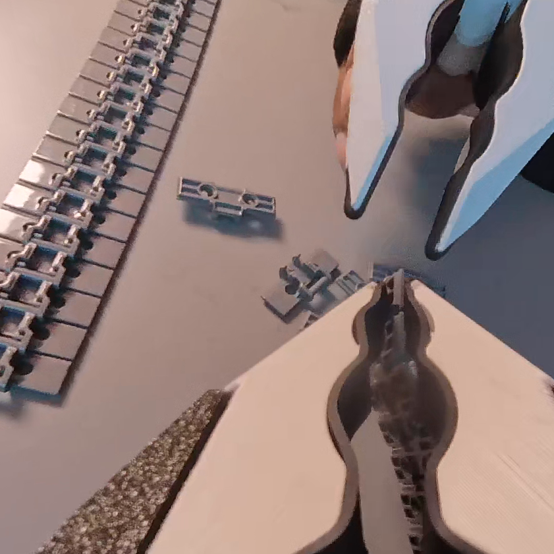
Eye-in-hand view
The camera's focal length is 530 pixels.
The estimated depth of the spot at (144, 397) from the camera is 18.1 centimeters.
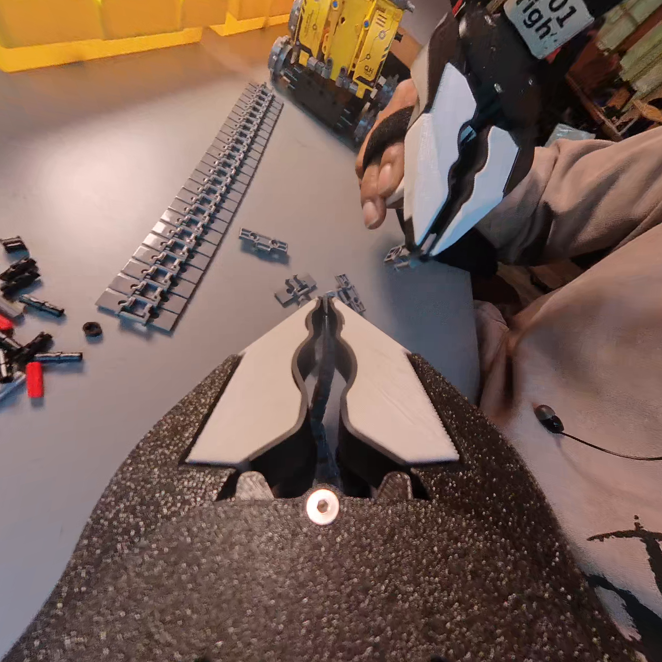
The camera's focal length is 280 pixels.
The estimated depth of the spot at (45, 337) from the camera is 13.2 centimeters.
